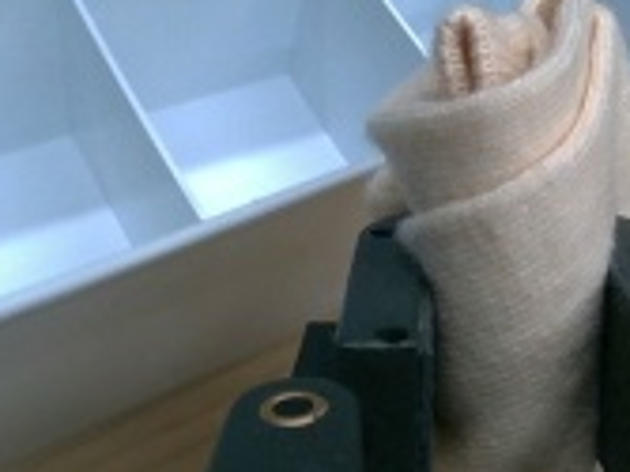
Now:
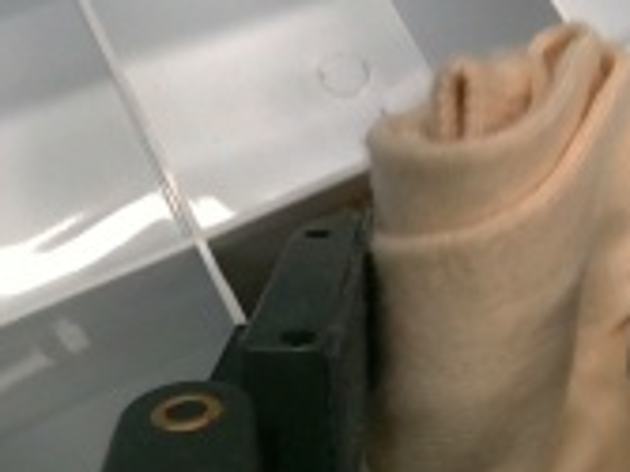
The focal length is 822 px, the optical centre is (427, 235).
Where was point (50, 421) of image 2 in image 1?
out of view
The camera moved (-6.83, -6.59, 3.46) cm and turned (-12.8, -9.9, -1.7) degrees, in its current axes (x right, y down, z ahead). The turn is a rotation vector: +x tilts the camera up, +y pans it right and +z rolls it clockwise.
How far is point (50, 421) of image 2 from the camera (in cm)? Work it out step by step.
In image 1: out of view, so can't triangulate
Depth ~ 14.4 cm
